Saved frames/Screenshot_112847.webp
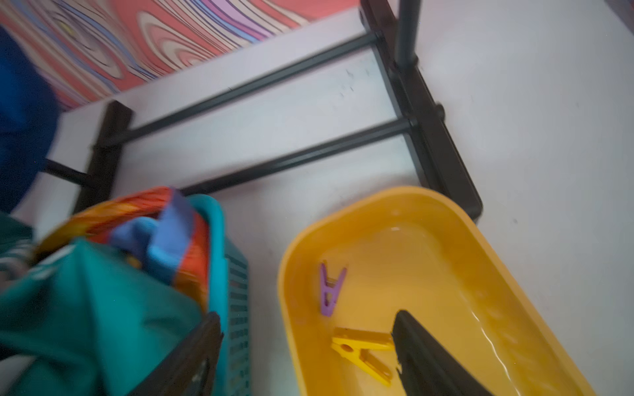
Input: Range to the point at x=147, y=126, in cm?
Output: about 42.4 cm
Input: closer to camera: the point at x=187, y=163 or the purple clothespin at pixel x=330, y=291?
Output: the purple clothespin at pixel x=330, y=291
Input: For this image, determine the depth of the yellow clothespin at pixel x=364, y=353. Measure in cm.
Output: about 21.2 cm
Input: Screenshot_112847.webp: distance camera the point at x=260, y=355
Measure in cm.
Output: about 24.5 cm
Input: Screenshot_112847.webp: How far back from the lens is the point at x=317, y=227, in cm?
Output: about 21.5 cm
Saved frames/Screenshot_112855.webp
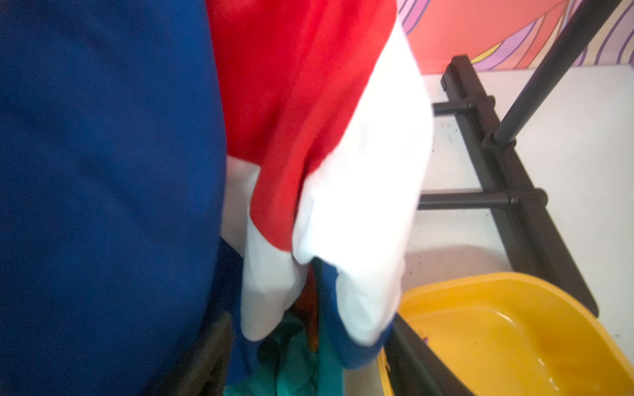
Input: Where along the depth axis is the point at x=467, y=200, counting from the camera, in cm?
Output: about 26.6 cm
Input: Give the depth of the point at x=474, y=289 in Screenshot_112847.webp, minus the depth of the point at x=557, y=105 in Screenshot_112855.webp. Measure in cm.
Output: -16.0 cm
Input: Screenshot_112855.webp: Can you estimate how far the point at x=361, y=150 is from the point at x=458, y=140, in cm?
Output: about 37.0 cm
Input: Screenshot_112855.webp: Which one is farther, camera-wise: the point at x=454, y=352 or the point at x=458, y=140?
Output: the point at x=458, y=140
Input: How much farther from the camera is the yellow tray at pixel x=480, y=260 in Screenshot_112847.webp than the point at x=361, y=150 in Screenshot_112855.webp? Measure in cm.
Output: 11.1 cm
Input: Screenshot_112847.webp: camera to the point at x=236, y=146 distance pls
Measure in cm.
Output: about 37.5 cm
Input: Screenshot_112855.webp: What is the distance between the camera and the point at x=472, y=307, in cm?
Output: about 23.0 cm
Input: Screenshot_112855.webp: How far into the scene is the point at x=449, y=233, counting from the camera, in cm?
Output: about 28.2 cm
